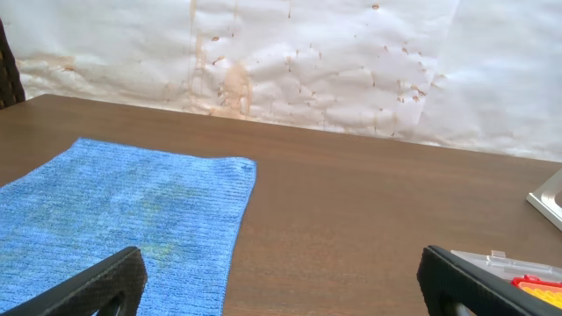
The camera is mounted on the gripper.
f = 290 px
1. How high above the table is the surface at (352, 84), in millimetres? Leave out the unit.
103
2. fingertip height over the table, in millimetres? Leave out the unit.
170
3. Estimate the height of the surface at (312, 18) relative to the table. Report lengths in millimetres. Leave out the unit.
212
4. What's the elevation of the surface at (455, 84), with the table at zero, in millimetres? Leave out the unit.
130
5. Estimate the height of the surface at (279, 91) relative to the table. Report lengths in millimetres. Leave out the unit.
71
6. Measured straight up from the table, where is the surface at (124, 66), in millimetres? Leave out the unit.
79
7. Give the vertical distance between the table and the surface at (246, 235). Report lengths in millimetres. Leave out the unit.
0
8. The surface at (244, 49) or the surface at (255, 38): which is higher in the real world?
surface at (255, 38)
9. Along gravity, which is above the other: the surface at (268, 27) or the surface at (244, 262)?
surface at (268, 27)
